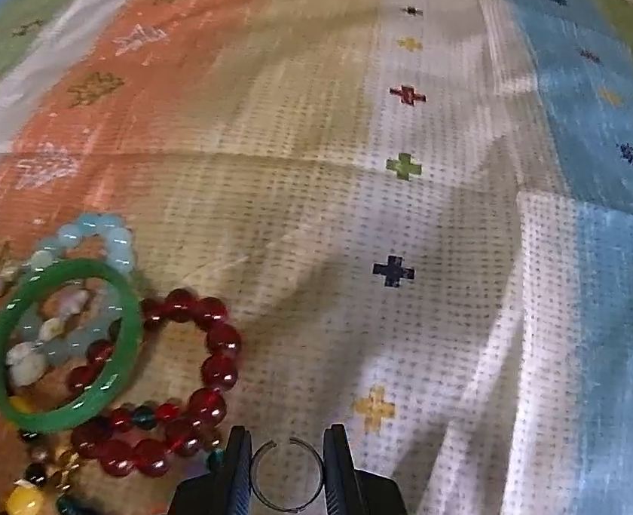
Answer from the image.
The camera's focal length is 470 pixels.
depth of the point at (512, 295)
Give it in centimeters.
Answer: 17.3 centimeters
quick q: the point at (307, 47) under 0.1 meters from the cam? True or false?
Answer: false
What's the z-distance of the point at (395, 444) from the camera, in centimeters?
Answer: 14.5 centimeters
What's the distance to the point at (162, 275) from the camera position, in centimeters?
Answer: 18.3 centimeters
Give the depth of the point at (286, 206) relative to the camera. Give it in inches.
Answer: 7.8 inches
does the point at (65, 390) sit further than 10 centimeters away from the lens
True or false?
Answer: true
